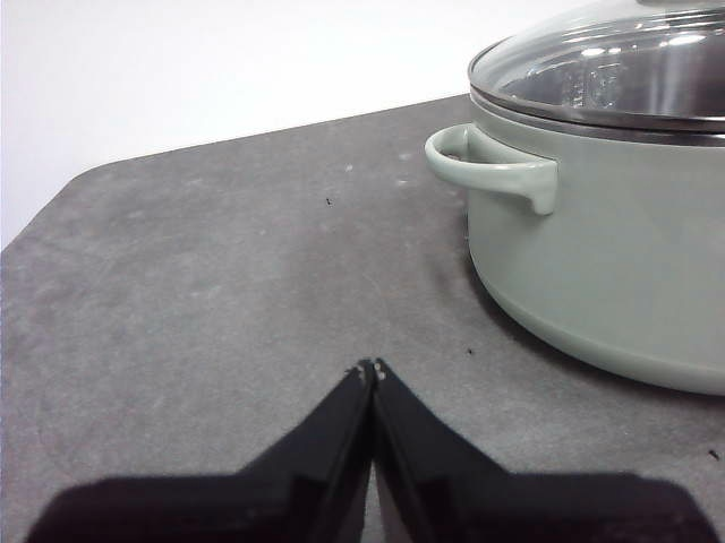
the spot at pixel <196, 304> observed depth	391 mm
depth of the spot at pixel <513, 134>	232 mm
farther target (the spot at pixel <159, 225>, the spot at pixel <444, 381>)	the spot at pixel <159, 225>
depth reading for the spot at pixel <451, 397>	275 mm
